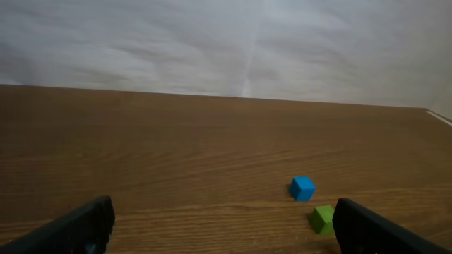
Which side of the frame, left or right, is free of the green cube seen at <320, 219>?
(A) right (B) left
B

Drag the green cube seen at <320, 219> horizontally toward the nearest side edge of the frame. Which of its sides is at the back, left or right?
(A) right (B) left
B

